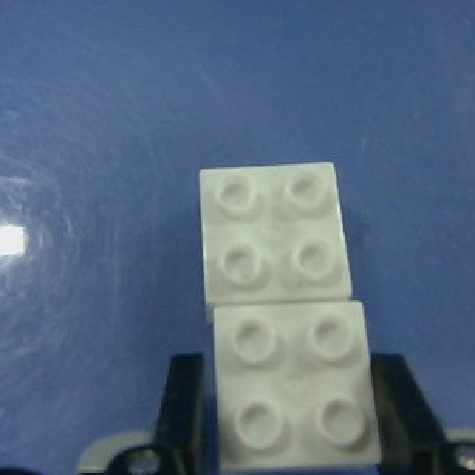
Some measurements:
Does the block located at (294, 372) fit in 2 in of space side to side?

yes

